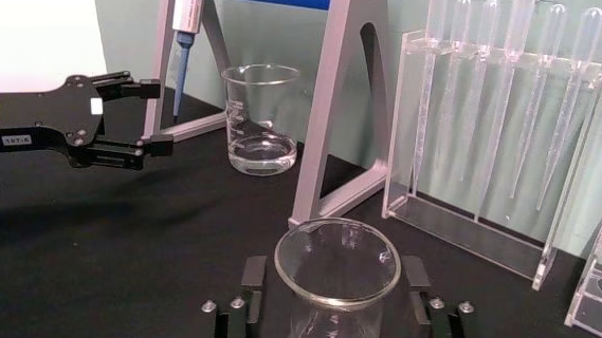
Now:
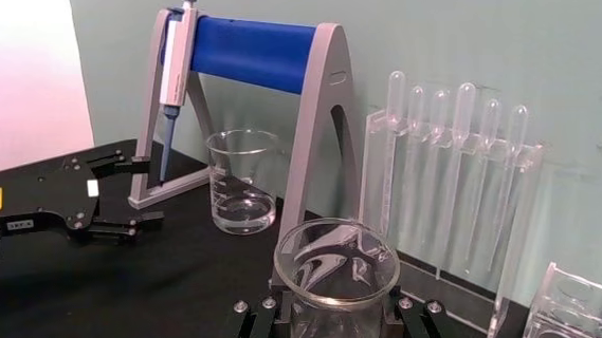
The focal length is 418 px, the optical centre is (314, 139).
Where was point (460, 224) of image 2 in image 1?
[504, 163]
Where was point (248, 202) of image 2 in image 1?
[267, 143]
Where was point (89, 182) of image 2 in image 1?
[92, 100]
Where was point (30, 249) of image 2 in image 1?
[38, 183]
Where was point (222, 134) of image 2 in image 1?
[240, 69]
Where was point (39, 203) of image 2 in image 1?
[37, 118]
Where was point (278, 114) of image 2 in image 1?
[301, 48]
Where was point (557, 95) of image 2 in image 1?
out of view
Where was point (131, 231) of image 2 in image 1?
[138, 152]
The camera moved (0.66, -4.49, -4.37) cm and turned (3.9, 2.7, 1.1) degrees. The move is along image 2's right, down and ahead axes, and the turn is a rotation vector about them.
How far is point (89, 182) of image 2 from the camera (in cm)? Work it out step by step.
Same point in image 1: (92, 100)
Lens distortion: small
Without the rotation = (92, 100) rotated by (-3.9, -2.7, -1.1) degrees = (67, 132)
Disparity in y = 132 - 182 = -50 px
Pixels from centre = 132 - 139 = -7 px
Depth = (focal length * move down - pixels from centre * move ahead) / disparity = (418 * (-4.49) - (-7) * (-4.37)) / (-50) = (-1876.82 - 30.59) / (-50) = -1907.41 / (-50) = 38.1 cm
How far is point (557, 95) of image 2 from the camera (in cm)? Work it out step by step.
Same point in image 1: out of view, so can't triangulate
Estimated depth ~ 36.4 cm
